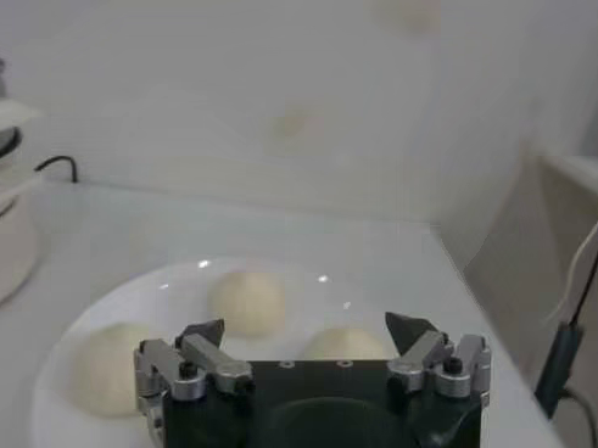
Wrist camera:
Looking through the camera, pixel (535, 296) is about 70.5 centimeters away.
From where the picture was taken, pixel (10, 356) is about 35.0 centimeters away.
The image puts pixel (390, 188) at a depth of 63.7 centimeters.
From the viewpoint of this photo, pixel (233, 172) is 63.2 centimeters away.
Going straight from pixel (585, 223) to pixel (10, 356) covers 78.9 centimeters.
